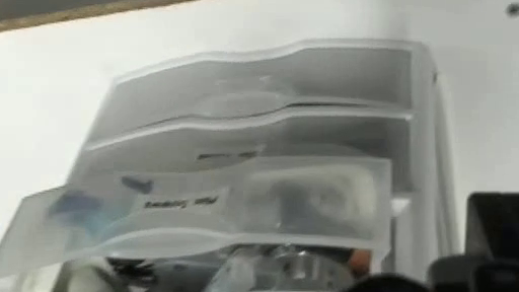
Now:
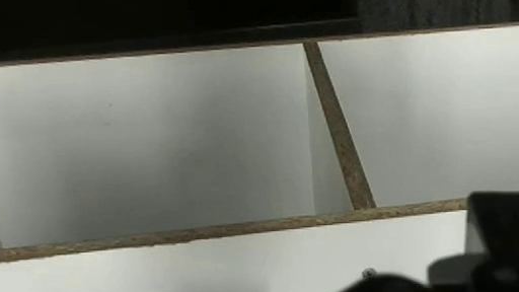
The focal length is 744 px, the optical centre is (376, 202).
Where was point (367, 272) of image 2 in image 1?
[512, 7]
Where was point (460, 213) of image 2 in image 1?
out of view
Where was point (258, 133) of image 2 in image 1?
out of view
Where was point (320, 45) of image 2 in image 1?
out of view
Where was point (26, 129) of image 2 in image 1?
out of view
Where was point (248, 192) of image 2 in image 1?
out of view
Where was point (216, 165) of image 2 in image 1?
out of view
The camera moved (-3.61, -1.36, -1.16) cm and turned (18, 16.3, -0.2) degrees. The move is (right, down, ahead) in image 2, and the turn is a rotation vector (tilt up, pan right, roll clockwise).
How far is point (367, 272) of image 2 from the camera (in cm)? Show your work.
In image 1: (512, 7)
Lens distortion: small
With the camera's turn undone = (512, 7) rotated by (-18, -16.3, 0.2) degrees = (296, 247)
Shift in x = 296 - 367 = -71 px
Pixels from centre = 296 - 376 = -80 px
Depth = (focal length * move right - pixels from centre * move ahead) / shift = (744 * (-3.61) - (-80) * (-1.16)) / (-71) = (-2685.84 - 92.8) / (-71) = -2778.64 / (-71) = 39.1 cm
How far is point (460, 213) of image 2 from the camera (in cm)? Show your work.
In image 1: out of view, so can't triangulate
Depth by eye ≈ 38.9 cm
